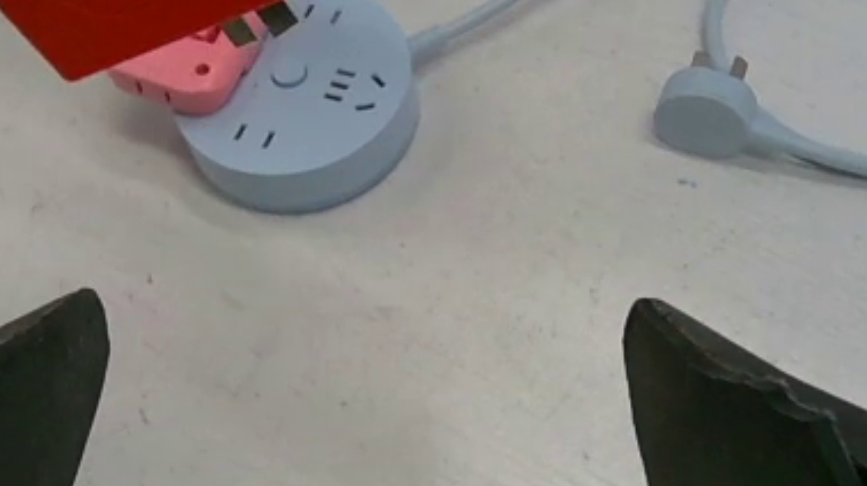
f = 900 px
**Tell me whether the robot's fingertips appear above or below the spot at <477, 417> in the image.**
Above

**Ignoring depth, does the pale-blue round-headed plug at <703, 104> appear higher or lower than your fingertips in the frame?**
Higher

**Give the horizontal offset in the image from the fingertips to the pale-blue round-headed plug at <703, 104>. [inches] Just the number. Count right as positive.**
+4.7

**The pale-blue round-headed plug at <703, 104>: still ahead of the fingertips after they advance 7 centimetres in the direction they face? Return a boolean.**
True

